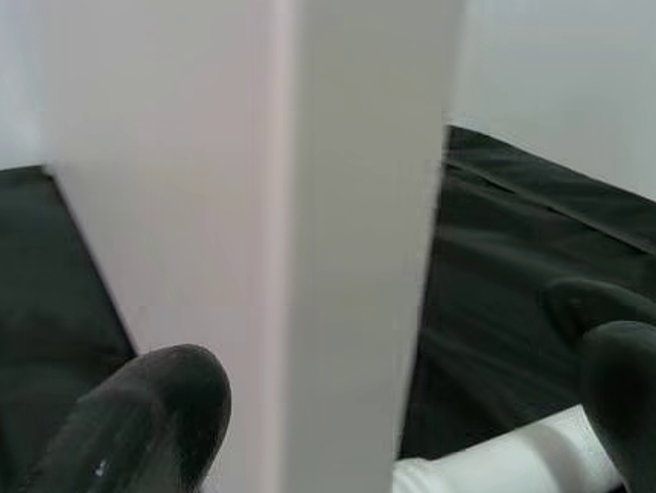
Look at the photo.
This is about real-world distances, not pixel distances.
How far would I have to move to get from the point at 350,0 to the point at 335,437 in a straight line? 9.2 centimeters.
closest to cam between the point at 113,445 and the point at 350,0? The point at 113,445.
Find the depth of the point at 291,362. 12.6 centimeters.
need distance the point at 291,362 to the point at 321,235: 2.9 centimeters.
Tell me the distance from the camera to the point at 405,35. 10.5 centimeters.
